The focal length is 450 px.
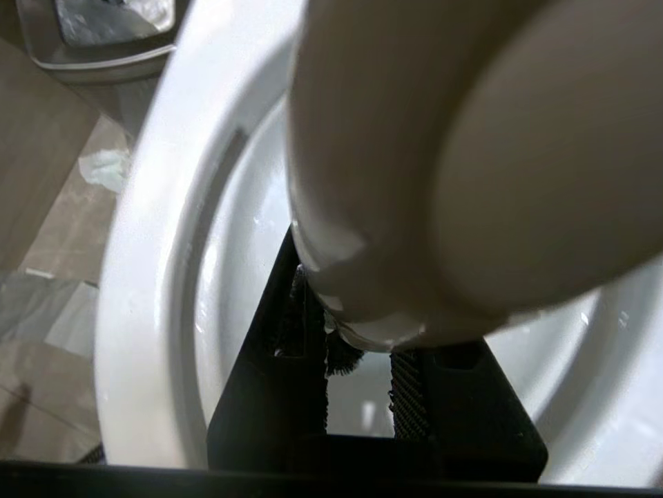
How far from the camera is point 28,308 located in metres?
0.572

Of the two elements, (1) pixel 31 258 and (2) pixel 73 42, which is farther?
(1) pixel 31 258

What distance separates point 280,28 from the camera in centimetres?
27.9

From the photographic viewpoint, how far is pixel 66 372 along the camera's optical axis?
66.9 centimetres

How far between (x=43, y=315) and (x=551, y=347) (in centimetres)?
62.1

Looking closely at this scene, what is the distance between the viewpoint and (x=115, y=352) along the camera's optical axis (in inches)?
10.24

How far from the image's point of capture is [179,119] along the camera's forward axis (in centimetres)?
27.4

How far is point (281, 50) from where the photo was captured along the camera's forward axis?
0.923 ft

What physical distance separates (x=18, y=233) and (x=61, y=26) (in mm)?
366

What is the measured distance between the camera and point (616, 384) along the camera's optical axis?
0.288 metres

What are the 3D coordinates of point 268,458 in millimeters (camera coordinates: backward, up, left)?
(-66, -31, 9)

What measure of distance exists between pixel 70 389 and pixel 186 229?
1.795 feet

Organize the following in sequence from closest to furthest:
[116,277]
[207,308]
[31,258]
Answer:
[116,277]
[207,308]
[31,258]

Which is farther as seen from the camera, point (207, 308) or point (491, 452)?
point (207, 308)

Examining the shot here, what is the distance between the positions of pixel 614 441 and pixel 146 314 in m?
0.298

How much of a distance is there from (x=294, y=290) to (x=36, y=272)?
0.750 meters

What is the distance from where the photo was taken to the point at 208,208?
0.302 meters

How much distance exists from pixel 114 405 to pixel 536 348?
303mm

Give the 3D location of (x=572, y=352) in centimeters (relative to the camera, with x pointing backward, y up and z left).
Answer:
(-33.4, -7.6, -17.6)

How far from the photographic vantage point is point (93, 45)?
43.0cm

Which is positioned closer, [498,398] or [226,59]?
[498,398]

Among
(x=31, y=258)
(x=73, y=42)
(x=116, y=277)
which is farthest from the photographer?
(x=31, y=258)

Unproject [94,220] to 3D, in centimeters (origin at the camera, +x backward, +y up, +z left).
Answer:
(-70.5, 4.6, 38.6)
